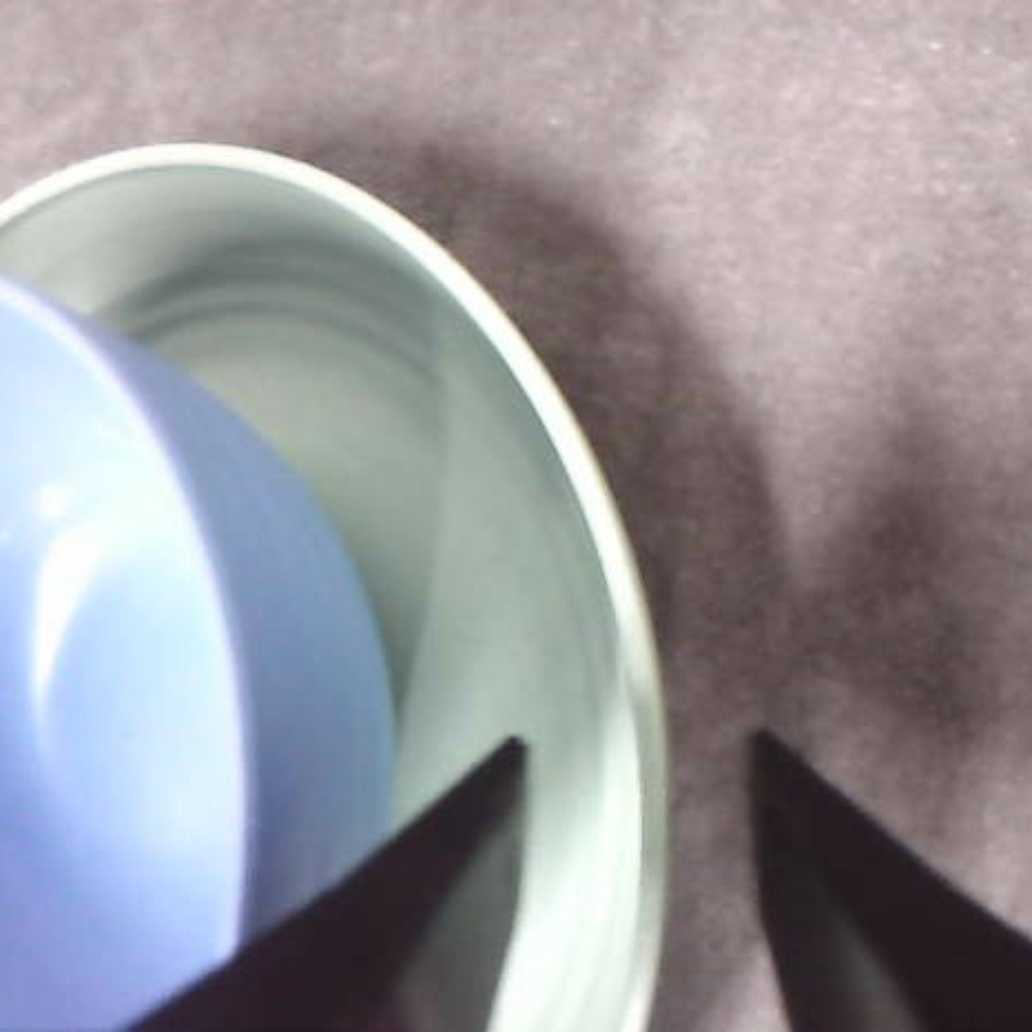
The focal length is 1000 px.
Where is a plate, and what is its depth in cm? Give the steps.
Position in the image: (508, 554)
Endpoints: (137, 149), (658, 954)
Size in the image = √((658 - 137)² + (954 - 149)²) = 959 px
Actual size ≈ 14.8 cm
Depth = focal length · actual size / size in the image = 1000 · 14.8 / 959 = 15.4 cm
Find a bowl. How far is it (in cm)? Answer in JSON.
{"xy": [87, 731], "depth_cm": 17.7}
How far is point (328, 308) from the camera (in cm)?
16.4
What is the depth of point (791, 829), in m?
0.096
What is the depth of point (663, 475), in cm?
15.1
